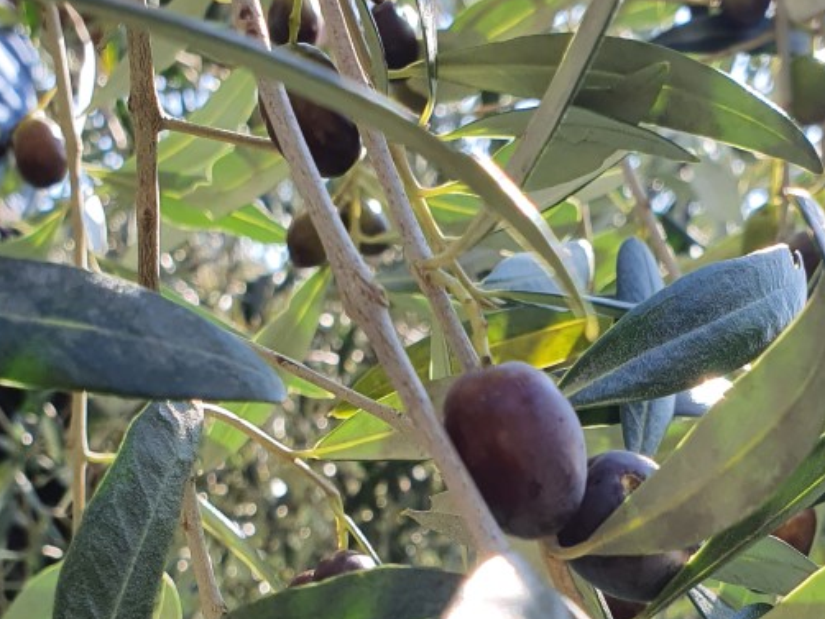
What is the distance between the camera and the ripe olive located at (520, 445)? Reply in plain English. The camera is 0.23 metres from the ripe olive located at (520, 445).
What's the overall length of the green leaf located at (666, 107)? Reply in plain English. Approximately 0.06 metres.
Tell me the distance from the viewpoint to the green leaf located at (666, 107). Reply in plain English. Estimated at 0.29 metres.
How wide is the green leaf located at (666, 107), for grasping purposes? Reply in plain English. Approximately 0.01 metres.
